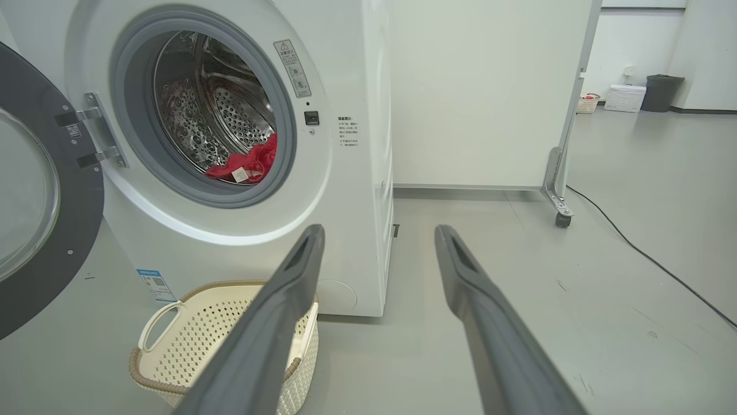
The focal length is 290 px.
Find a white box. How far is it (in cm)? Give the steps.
Position in the image: (625, 98)
Endpoints: (607, 96), (643, 100)
Span in the image = √((643 − 607)² + (100 − 96)²) = 36 px
True span ≈ 27.2 cm
Distance = focal length × true span ÷ span in the image = 290 × 27.2 ÷ 36 = 219.1 cm
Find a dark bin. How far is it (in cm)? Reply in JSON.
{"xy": [661, 93], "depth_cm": 214.7}
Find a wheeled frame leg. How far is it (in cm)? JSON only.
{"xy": [558, 202], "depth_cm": 94.8}
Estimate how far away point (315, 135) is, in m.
0.44
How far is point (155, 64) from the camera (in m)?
0.49
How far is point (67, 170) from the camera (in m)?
0.42
